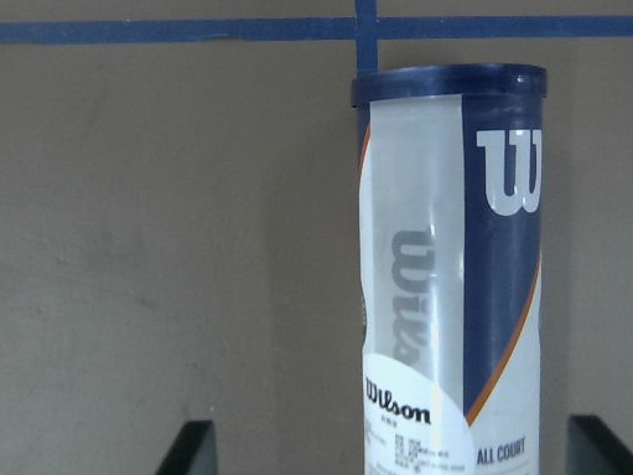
Q1. up or down in the cam view to aim at the bucket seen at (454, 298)
A1. Up.

Q2. What distance is the bucket from the camera at?
A2. 21 cm.

Q3. Is the bucket sitting left or right of the fingertips?
A3. Right.

